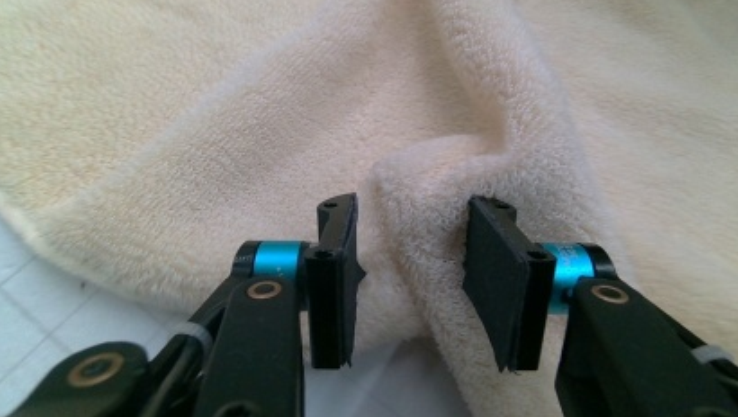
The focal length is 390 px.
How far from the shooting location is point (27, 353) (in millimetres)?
108

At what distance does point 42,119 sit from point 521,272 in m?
0.172

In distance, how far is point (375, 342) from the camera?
0.116 meters

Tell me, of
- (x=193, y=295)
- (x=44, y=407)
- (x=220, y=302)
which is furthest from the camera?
(x=193, y=295)

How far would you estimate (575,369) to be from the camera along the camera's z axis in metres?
0.071

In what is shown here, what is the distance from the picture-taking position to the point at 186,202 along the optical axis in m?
0.118

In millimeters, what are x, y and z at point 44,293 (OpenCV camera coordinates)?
(-96, 25, 116)

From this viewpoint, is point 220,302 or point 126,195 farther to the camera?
point 126,195

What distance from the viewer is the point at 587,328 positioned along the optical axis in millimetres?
65

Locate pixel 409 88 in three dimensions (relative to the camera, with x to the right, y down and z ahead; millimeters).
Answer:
(17, -50, 163)

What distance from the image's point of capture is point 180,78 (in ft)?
0.524

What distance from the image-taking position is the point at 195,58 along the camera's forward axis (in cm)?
16.6

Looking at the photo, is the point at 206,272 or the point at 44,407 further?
the point at 206,272

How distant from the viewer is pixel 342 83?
0.161 meters

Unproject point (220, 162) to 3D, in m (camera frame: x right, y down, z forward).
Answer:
(-0.048, -0.015, 0.127)

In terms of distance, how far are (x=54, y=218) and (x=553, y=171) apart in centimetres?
15.6

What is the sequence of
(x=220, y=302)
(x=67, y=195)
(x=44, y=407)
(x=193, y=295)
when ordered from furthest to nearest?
(x=67, y=195)
(x=193, y=295)
(x=220, y=302)
(x=44, y=407)

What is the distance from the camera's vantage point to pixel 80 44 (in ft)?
0.540

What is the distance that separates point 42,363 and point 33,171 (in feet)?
0.219

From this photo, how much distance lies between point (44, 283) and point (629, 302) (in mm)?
151

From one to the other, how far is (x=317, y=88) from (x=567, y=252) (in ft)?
0.363

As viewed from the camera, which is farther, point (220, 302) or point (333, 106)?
point (333, 106)

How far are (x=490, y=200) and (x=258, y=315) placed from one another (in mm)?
71
